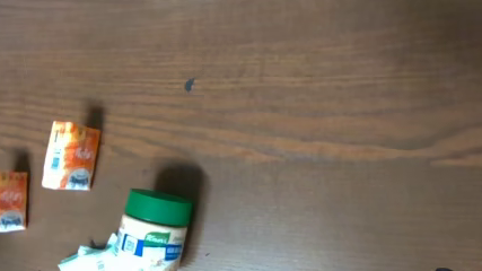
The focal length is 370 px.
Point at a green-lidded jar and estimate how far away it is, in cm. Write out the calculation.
Position in the image: (158, 211)
Opposite edges: (119, 229), (181, 245)
Size in pixels = sqrt((181 - 119)**2 + (245 - 229)**2) = 64 px
True size ~ 6.2 cm
Distance = focal length * true size / size in pixels = 370 * 6.2 / 64 = 35.8 cm
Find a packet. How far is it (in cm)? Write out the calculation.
Position in the image: (71, 156)
Opposite edges: (64, 189), (77, 125)
Size in pixels = sqrt((77 - 64)**2 + (189 - 125)**2) = 65 px
True size ~ 7.3 cm
Distance = focal length * true size / size in pixels = 370 * 7.3 / 65 = 41.6 cm
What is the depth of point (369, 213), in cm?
35.4
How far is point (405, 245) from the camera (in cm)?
34.3
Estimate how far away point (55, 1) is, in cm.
48.3
